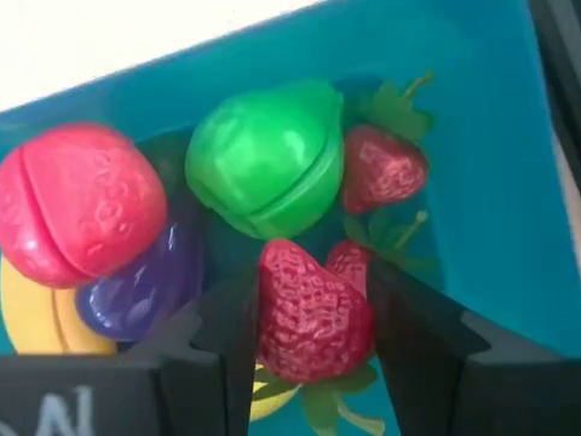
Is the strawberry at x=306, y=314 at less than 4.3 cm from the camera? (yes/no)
no

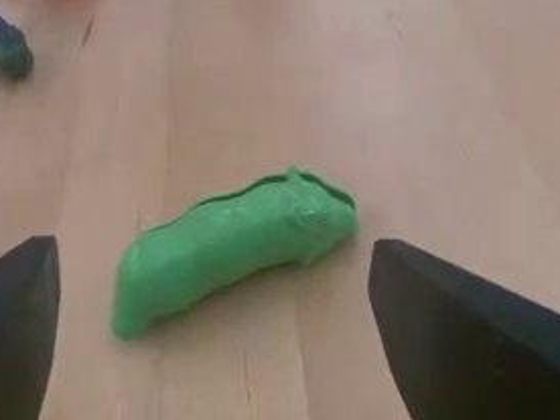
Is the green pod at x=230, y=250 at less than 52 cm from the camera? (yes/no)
yes

